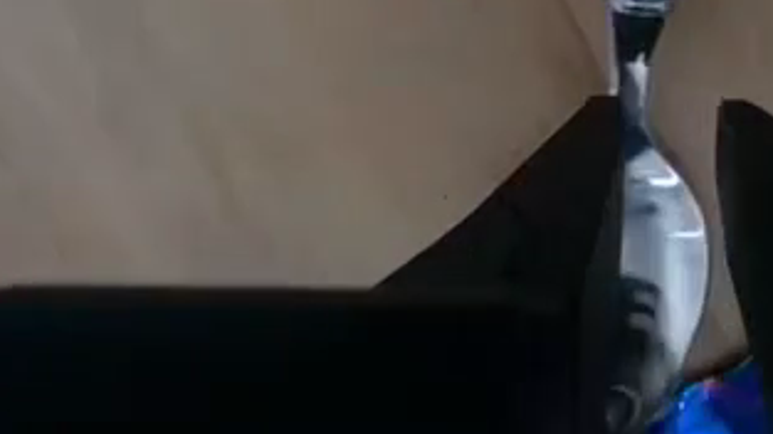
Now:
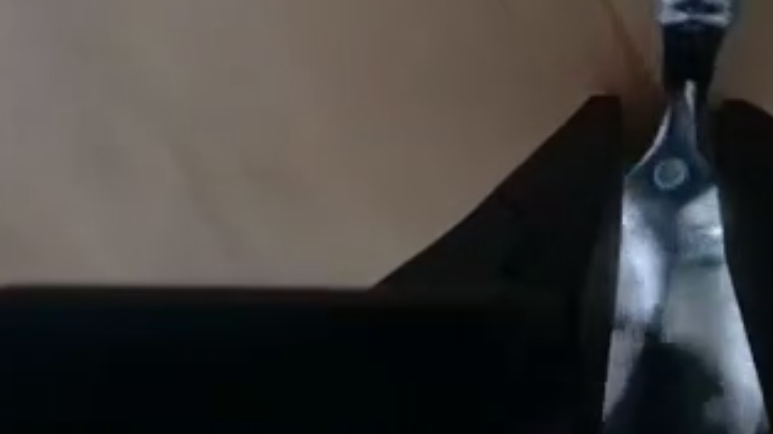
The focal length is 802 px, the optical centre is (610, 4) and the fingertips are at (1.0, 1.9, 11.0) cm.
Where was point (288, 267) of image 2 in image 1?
[289, 236]
